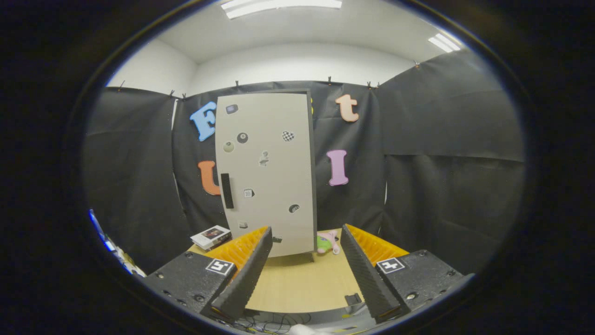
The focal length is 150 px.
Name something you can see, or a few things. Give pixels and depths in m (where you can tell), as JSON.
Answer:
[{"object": "wooden table", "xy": [302, 284], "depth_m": 0.556}, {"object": "small flat box", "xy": [211, 236]}, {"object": "dark vertical handle", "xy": [227, 191]}, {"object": "shoe cabinet", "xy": [267, 172]}]

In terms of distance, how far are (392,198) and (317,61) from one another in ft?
5.981

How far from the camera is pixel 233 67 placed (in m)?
1.177

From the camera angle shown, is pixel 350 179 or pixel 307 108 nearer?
pixel 307 108

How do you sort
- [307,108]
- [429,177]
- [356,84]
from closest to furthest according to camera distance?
[307,108]
[429,177]
[356,84]

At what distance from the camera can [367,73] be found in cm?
122.5

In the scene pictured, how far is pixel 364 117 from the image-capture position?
1258 millimetres

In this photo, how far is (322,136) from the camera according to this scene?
4.144 feet

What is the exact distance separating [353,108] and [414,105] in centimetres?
58.5

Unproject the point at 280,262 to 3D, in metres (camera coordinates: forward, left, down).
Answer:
(0.754, 0.122, 0.601)

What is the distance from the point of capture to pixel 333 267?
667 mm

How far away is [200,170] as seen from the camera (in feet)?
4.104

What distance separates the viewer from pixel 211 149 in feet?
4.090

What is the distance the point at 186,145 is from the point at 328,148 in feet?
4.626

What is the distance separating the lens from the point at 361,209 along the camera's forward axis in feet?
4.509

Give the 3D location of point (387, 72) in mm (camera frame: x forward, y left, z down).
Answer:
(1215, -1043, -1411)

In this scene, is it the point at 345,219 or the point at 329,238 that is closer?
the point at 329,238

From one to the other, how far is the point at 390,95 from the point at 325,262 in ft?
5.269
